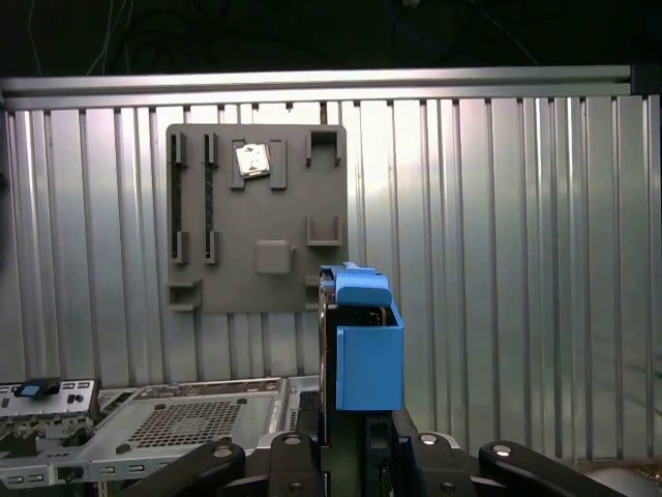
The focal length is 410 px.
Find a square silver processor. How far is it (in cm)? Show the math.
Location: (253, 154)
Edges: (251, 143), (255, 176)
Span in the image = sqrt((255 - 251)^2 + (176 - 143)^2) = 33 px
Real span: about 3.7 cm
Distance from the camera = focal length * real span / span in the image = 410 * 3.7 / 33 = 46.0 cm
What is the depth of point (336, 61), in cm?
131.5
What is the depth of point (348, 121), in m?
0.485
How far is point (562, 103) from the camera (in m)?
0.497
